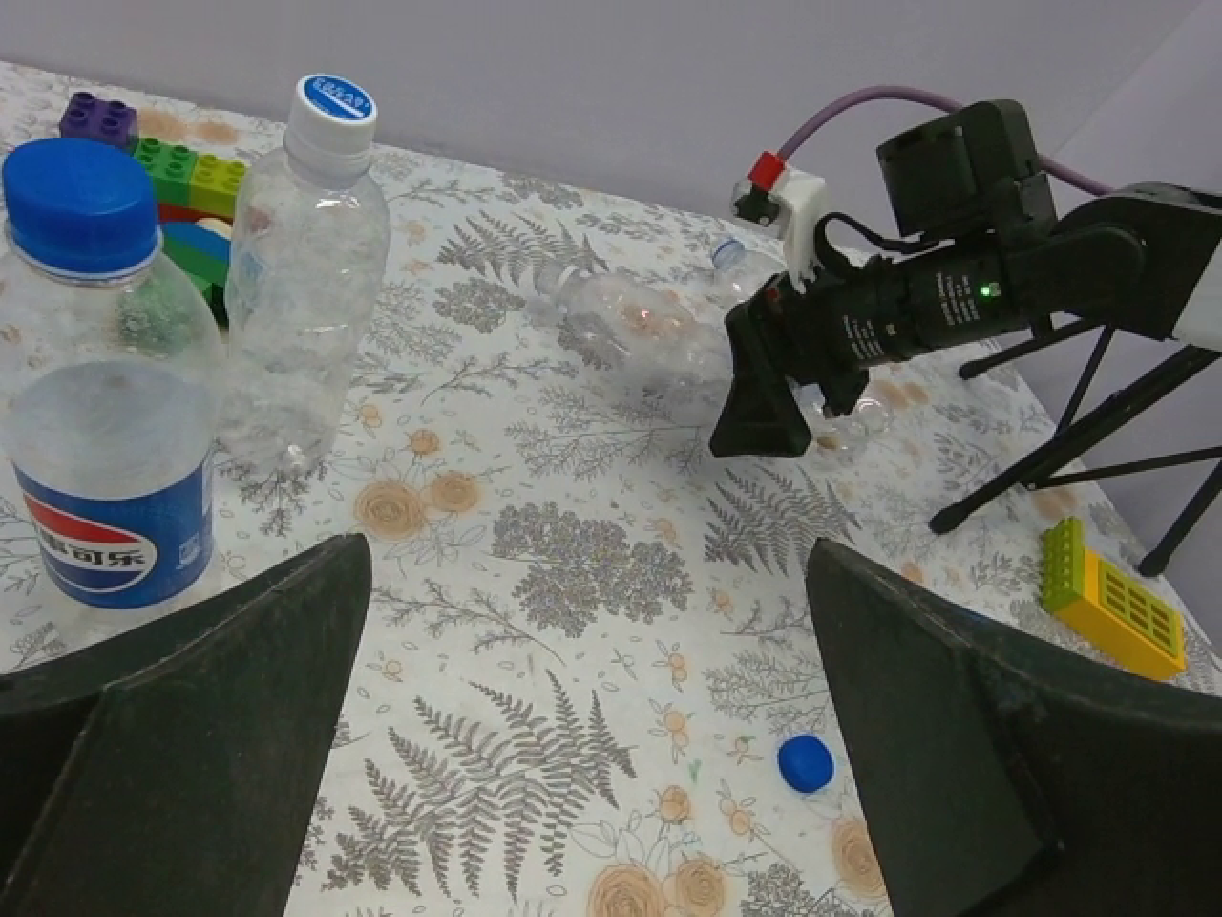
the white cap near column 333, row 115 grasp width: 0.029 m
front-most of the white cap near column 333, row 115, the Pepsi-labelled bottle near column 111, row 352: The Pepsi-labelled bottle
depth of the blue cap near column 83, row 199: 0.169 m
